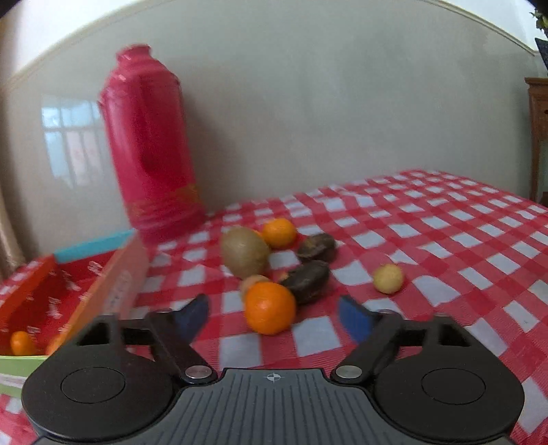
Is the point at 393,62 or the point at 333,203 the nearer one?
the point at 333,203

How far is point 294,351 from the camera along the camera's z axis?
0.545 feet

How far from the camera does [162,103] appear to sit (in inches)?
13.39

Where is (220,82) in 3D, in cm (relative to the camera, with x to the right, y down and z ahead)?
(-11.2, -32.4, 45.7)

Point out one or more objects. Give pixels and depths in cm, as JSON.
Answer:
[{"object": "tall red thermos", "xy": [151, 144], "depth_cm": 34.0}, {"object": "kiwi", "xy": [244, 252], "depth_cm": 24.1}, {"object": "checkered tablecloth", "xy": [445, 219], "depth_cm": 30.5}, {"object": "red cardboard box", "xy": [113, 274], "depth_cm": 21.2}, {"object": "dark brown fruit", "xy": [307, 281], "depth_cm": 19.6}, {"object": "little yellow fruit", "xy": [388, 278], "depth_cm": 19.2}]

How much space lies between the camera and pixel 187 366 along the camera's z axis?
62 millimetres

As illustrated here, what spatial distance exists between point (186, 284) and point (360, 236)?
0.216 metres

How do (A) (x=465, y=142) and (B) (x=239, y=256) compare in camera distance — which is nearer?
(B) (x=239, y=256)

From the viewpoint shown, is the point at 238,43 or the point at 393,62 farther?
the point at 393,62

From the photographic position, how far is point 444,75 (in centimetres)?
49.1

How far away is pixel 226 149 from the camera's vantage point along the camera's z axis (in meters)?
0.510

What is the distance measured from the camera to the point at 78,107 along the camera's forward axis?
0.413 m

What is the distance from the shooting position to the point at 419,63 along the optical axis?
1.564ft

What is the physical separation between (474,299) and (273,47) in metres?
0.565

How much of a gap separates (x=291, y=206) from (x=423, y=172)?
14.77 inches

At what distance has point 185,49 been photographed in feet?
1.366

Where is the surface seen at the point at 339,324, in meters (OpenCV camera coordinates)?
(0.050, 0.066, 0.183)

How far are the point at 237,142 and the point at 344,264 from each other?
37.2 centimetres
